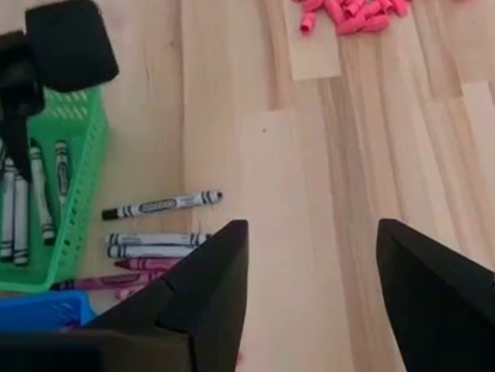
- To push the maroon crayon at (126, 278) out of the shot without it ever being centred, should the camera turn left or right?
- Right.
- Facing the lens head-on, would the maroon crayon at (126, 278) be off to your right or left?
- Right.
